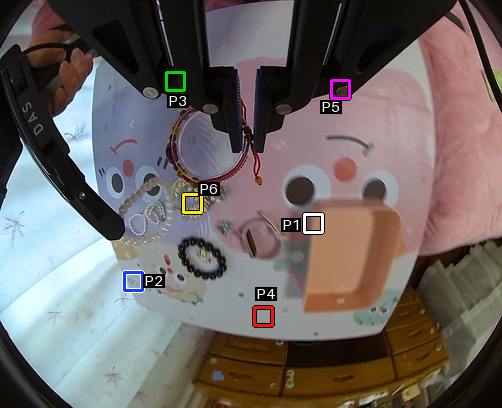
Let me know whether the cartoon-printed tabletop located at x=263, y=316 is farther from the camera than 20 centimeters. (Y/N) Y
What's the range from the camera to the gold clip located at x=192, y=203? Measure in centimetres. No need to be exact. 30
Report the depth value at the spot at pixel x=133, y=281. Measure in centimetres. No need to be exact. 40
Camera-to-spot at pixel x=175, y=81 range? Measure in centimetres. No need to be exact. 7
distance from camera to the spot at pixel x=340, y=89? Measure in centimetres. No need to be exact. 7
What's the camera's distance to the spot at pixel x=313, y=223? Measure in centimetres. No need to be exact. 22
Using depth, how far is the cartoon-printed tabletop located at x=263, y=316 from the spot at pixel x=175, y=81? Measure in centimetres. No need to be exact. 40
